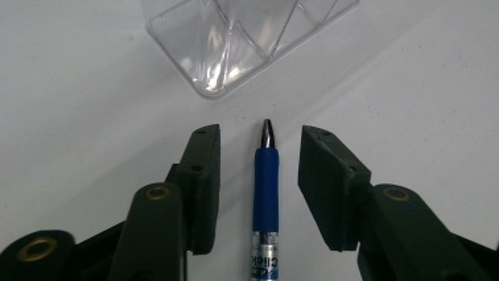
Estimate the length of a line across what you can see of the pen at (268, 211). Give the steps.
Real span ≈ 1.0 cm
Edge pixels: (254, 211), (277, 211)
Span in pixels = 277 - 254 = 23 px
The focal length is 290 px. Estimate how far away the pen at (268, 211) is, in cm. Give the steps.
Depth = focal length · real span / span in pixels = 290 · 1.0 / 23 = 12.6 cm
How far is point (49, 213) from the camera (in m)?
0.118
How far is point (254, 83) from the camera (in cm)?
15.0
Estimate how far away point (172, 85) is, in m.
0.144
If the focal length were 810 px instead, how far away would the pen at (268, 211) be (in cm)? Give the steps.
Depth = focal length · real span / span in pixels = 810 · 1.0 / 23 = 35.2 cm
